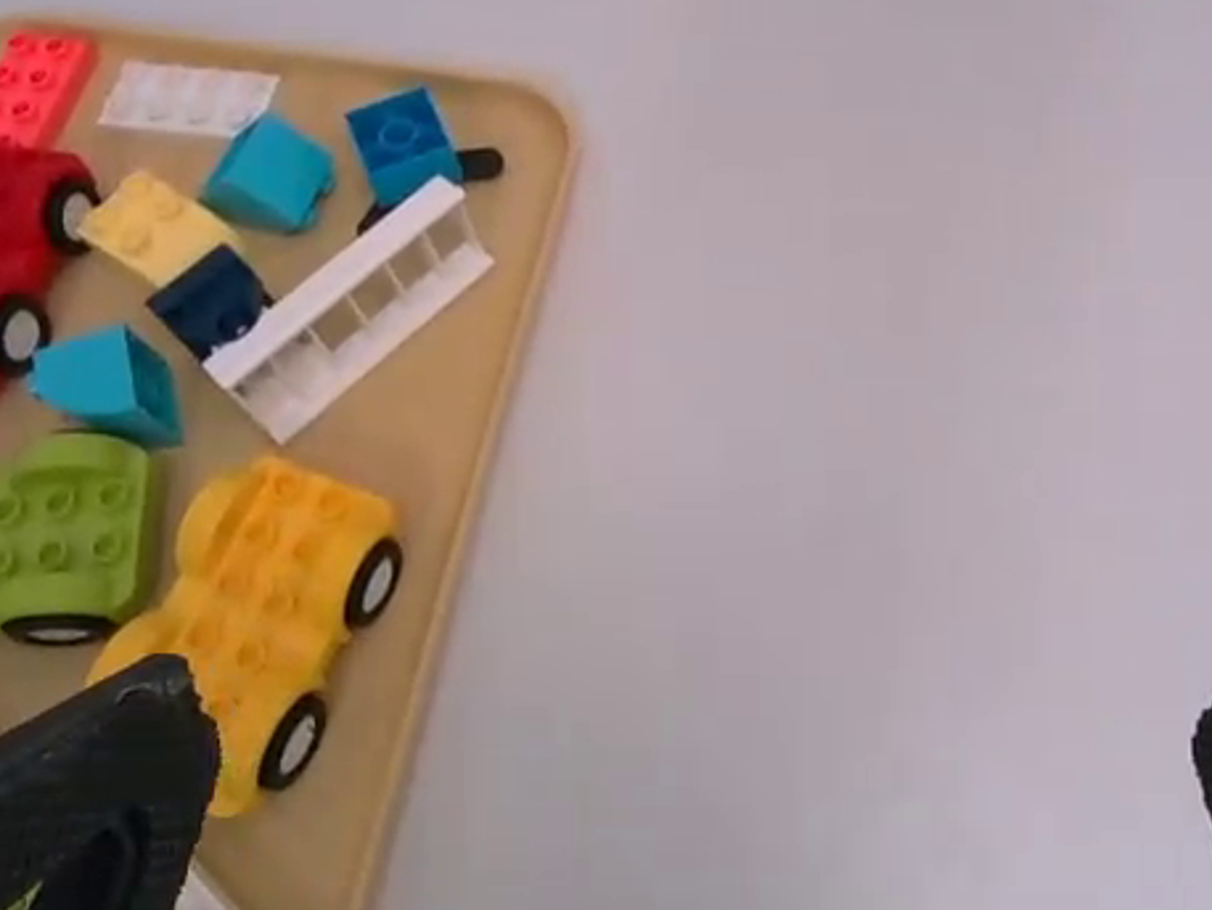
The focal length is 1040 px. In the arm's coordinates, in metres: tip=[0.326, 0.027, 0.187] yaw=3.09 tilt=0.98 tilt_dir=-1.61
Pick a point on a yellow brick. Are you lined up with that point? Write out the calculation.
Yellow brick: pixel (154, 226)
Where the gripper would land if it went straight down: (717, 864)
Gap right in the image ≈ -0.196 m
Gap up in the image ≈ 0.199 m
Image right, in the arm's axes = (cos(yaw), sin(yaw)) = (cos(3.09), sin(3.09)) = (-0.999, 0.052)
Image up, in the arm's axes = (-sin(yaw), cos(yaw)) = (-0.052, -0.999)
Move = gap right * image right + gap up * image up = -0.196 * (-0.999, 0.052) + 0.199 * (-0.052, -0.999) = (0.185, -0.209) m
New position = tip + move = (0.326, 0.027) + (0.185, -0.209) = (0.511, -0.182) m
Length of the move = sqrt(0.185^2 + (-0.209)^2) = 0.279 m
Lined up (within 0.02 m)? 0.279 >= 0.02, so no
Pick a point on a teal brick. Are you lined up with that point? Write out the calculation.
Teal brick: pixel (271, 175)
Where the gripper would land if it went straight down: (717, 864)
Gap right in the image ≈ -0.156 m
Gap up in the image ≈ 0.217 m
Image right, in the arm's axes = (cos(yaw), sin(yaw)) = (cos(3.09), sin(3.09)) = (-0.999, 0.052)
Image up, in the arm's axes = (-sin(yaw), cos(yaw)) = (-0.052, -0.999)
Move = gap right * image right + gap up * image up = -0.156 * (-0.999, 0.052) + 0.217 * (-0.052, -0.999) = (0.145, -0.225) m
New position = tip + move = (0.326, 0.027) + (0.145, -0.225) = (0.471, -0.198) m
Length of the move = sqrt(0.145^2 + (-0.225)^2) = 0.268 m
Lined up (within 0.02 m)? 0.268 >= 0.02, so no
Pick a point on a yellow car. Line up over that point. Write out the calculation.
Yellow car: pixel (284, 588)
Where the gripper would land if it went straight down: (717, 864)
Gap right in the image ≈ -0.127 m
Gap up in the image ≈ 0.072 m
Image right, in the arm's axes = (cos(yaw), sin(yaw)) = (cos(3.09), sin(3.09)) = (-0.999, 0.052)
Image up, in the arm's axes = (-sin(yaw), cos(yaw)) = (-0.052, -0.999)
Move = gap right * image right + gap up * image up = -0.127 * (-0.999, 0.052) + 0.072 * (-0.052, -0.999) = (0.123, -0.079) m
New position = tip + move = (0.326, 0.027) + (0.123, -0.079) = (0.449, -0.052) m
Length of the move = sqrt(0.123^2 + (-0.079)^2) = 0.146 m
Lined up before moving (within 0.02 m)? 0.146 >= 0.02, so no
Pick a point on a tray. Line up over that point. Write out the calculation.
Tray: pixel (522, 133)
Where the gripper would land if it went straight down: (717, 864)
Gap right in the image ≈ -0.073 m
Gap up in the image ≈ 0.255 m
Image right, in the arm's axes = (cos(yaw), sin(yaw)) = (cos(3.09), sin(3.09)) = (-0.999, 0.052)
Image up, in the arm's axes = (-sin(yaw), cos(yaw)) = (-0.052, -0.999)
Move = gap right * image right + gap up * image up = -0.073 * (-0.999, 0.052) + 0.255 * (-0.052, -0.999) = (0.060, -0.259) m
New position = tip + move = (0.326, 0.027) + (0.060, -0.259) = (0.386, -0.232) m
Length of the move = sqrt(0.060^2 + (-0.259)^2) = 0.266 m
Lined up before moving (within 0.02 m)? 0.266 >= 0.02, so no
